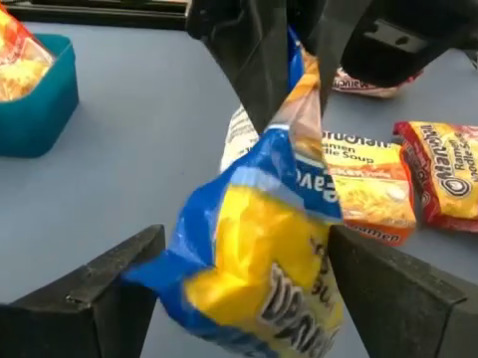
Does sliding the yellow-and-blue Maruchan packet at (241,278) across to the teal bin at (13,128) bring it closer to the camera or take it farther from the camera?
a: farther b: closer
Answer: a
To reach the teal bin at (13,128), does the yellow-and-blue Maruchan packet at (241,278) need to go left or right, judging by the image?
a: right b: left
Answer: b
Regarding the picture, is the teal bin at (13,128) down or up from the yellow-and-blue Maruchan packet at (241,278)?
a: up b: down
Answer: a
